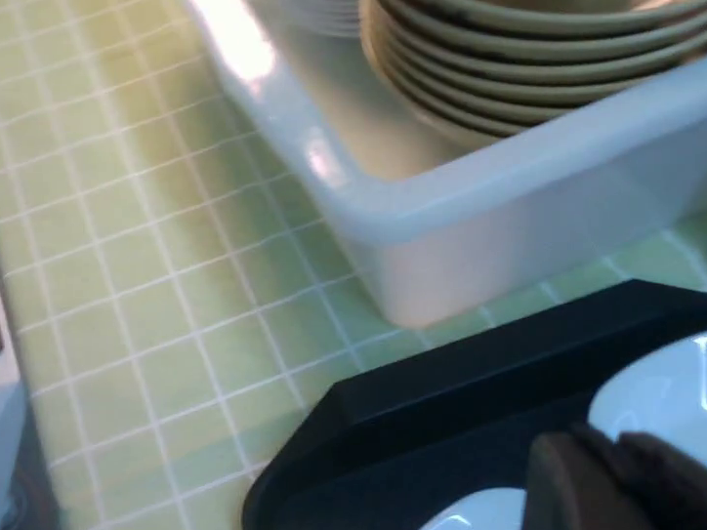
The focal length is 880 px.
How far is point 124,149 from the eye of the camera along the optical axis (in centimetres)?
62.8

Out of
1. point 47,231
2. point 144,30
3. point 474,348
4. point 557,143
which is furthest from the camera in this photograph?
point 144,30

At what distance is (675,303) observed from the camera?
48.6 cm

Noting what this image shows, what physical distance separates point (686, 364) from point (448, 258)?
13.0 cm

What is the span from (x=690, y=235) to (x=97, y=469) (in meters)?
0.371

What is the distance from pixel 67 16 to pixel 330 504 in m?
0.487

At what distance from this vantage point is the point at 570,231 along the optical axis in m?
0.491

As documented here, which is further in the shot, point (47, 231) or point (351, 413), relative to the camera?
point (47, 231)

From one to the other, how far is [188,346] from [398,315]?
126mm

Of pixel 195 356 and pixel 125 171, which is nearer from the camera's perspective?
pixel 195 356

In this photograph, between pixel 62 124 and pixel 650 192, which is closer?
pixel 650 192

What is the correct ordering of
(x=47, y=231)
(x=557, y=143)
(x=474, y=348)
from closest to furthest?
(x=557, y=143)
(x=474, y=348)
(x=47, y=231)

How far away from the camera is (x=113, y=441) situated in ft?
1.603

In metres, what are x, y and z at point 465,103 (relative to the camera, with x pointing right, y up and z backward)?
(0.058, 0.084, -0.471)

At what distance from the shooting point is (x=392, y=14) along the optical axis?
1.560 feet

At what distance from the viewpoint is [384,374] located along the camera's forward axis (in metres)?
0.468

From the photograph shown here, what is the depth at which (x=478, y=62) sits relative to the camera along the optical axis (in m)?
0.447

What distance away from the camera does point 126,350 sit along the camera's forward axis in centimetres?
52.4

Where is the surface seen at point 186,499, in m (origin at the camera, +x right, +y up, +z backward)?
(-0.089, -0.125, -0.466)

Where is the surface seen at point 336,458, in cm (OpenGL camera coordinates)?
(-0.9, -10.0, -46.0)

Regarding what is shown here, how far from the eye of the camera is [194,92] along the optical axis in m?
0.659

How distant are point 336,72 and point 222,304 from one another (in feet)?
0.682

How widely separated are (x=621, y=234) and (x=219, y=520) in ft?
0.910
